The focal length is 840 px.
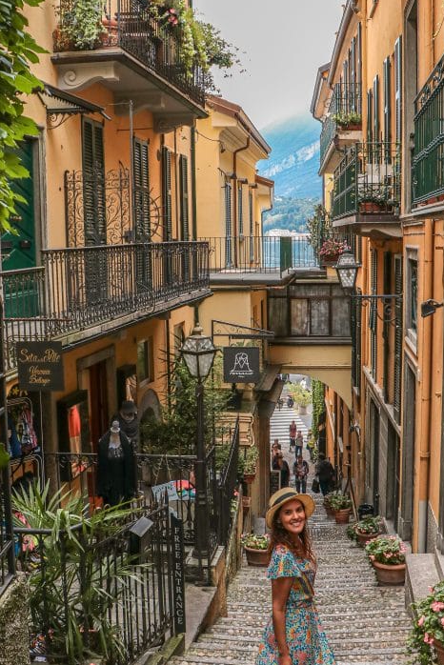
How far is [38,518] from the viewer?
22.1ft

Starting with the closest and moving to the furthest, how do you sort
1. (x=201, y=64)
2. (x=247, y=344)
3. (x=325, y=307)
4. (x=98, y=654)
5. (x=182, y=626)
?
(x=98, y=654), (x=182, y=626), (x=201, y=64), (x=247, y=344), (x=325, y=307)

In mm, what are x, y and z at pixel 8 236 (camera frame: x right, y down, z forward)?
(-2787, -1248, 11051)

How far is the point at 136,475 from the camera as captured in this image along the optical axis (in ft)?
36.2

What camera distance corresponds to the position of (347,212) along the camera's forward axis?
49.5ft

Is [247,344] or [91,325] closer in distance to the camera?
[91,325]

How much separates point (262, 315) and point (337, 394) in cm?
557

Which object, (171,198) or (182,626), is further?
(171,198)

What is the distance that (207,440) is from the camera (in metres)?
15.3

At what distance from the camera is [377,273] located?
57.5 feet

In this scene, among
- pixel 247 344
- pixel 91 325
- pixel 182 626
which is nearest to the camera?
pixel 182 626

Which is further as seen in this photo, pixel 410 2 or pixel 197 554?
pixel 410 2

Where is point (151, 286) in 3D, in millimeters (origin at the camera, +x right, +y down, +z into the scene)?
(-1151, -760, 13868)

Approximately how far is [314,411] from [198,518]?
112 ft

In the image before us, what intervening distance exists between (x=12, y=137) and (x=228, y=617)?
7.26 m

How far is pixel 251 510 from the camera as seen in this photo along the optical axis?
20.4 m

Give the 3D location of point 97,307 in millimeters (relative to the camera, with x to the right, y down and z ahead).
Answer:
(-1678, -340, 11402)

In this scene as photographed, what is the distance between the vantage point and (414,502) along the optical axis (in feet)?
36.9

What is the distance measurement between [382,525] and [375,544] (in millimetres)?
4029

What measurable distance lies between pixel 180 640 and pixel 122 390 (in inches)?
304

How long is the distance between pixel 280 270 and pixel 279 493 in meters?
18.8

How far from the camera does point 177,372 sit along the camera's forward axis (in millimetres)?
17609

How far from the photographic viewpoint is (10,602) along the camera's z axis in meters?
4.42
